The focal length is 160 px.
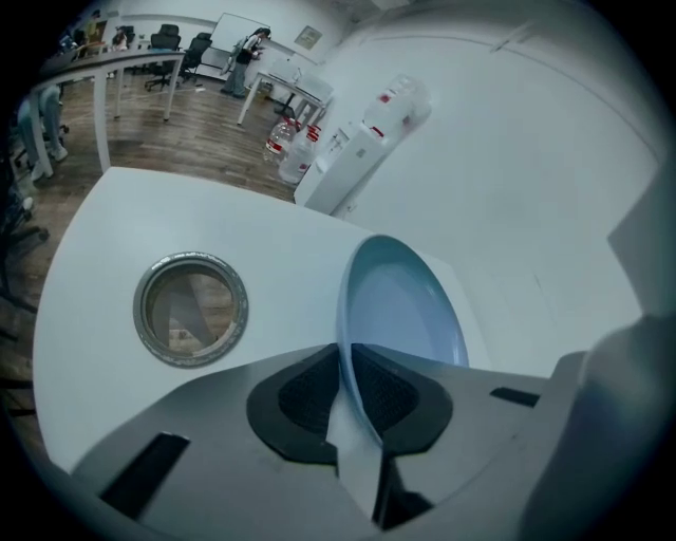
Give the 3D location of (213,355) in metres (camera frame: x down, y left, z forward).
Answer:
(0.047, 0.068, 0.065)

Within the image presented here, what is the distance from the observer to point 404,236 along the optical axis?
34.46 inches

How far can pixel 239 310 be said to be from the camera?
0.085m

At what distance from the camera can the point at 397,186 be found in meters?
0.919

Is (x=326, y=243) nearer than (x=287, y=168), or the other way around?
(x=326, y=243)

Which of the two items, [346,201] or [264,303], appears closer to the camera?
[264,303]

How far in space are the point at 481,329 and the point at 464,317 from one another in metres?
0.290

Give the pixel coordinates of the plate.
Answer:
(407, 308)

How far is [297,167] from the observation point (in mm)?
1373

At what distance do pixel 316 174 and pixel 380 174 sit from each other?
48.2cm

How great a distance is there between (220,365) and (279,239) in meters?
0.100

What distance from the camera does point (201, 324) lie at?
6.8 cm

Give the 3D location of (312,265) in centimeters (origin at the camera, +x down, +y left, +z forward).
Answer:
(-0.2, 2.6, 13.9)

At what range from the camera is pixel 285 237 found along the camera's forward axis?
0.135m

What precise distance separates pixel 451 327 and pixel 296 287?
0.225 m

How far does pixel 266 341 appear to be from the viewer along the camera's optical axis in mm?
87

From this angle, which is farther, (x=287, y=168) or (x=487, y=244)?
(x=287, y=168)

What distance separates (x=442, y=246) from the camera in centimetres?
71.3

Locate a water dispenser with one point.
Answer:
(359,148)
